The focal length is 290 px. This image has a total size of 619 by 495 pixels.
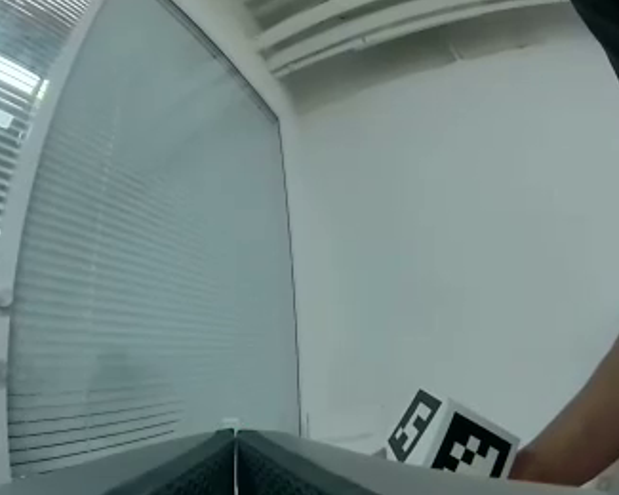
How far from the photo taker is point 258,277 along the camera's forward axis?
1.022 metres

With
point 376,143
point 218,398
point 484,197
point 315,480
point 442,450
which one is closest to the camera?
point 315,480

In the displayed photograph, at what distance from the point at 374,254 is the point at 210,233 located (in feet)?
2.483

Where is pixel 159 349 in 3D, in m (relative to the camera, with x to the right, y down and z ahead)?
(-0.334, 0.227, 0.557)

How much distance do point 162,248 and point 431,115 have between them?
1426mm

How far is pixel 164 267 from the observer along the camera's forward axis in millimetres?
636

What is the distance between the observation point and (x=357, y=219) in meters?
1.386

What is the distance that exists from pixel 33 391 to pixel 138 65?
87.3 centimetres

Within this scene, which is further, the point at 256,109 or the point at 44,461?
the point at 256,109

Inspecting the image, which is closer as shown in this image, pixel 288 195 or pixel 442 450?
pixel 442 450

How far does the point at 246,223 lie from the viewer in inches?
40.52

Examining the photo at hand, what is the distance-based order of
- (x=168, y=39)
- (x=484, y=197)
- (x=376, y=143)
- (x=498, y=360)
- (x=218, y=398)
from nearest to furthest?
(x=218, y=398) < (x=168, y=39) < (x=498, y=360) < (x=484, y=197) < (x=376, y=143)

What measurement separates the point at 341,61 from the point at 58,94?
170.8 cm

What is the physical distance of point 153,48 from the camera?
0.763 metres

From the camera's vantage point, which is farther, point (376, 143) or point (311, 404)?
point (376, 143)

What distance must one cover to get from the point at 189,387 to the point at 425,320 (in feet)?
3.101

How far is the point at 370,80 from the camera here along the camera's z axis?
1.626 meters

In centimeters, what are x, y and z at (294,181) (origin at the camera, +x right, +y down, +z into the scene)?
(-7.0, -33.1, 146.5)

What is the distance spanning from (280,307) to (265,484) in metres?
1.078

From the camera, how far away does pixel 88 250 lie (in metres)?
0.456

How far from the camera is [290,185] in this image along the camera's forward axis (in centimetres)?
142.7

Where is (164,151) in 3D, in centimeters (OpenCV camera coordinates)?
(-38.4, -28.1, 72.4)

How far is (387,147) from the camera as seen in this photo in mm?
1459
